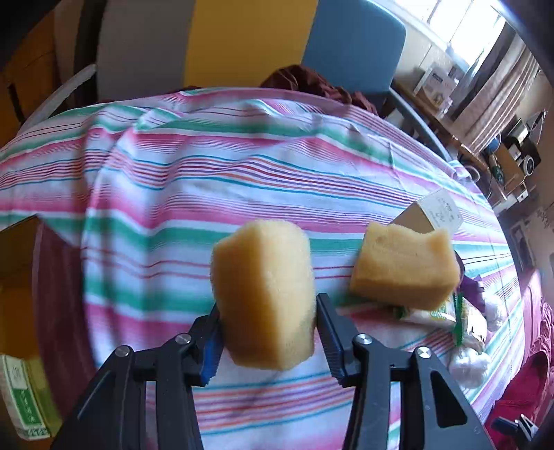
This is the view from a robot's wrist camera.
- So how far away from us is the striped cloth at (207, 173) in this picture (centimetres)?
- Approximately 17 centimetres
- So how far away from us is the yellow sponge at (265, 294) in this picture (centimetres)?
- Approximately 8 centimetres
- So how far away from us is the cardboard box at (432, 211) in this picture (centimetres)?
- Approximately 16 centimetres
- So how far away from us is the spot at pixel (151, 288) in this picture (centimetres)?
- Approximately 12 centimetres
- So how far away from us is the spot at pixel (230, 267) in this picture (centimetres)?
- Approximately 8 centimetres
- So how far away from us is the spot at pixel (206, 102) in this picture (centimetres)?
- Approximately 26 centimetres
